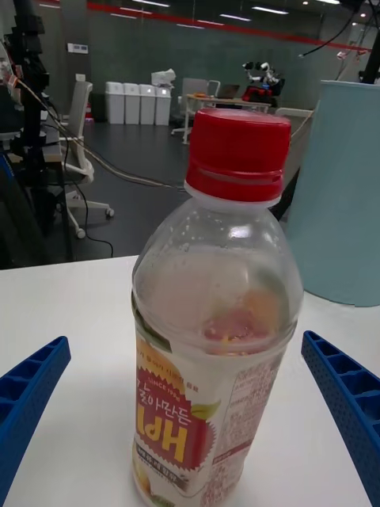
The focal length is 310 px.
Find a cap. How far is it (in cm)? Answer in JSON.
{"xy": [223, 154], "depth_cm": 8.7}
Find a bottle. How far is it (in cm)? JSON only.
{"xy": [215, 305], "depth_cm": 9.6}
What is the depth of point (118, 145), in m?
4.713
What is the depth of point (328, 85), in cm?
30.0
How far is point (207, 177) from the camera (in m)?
0.093
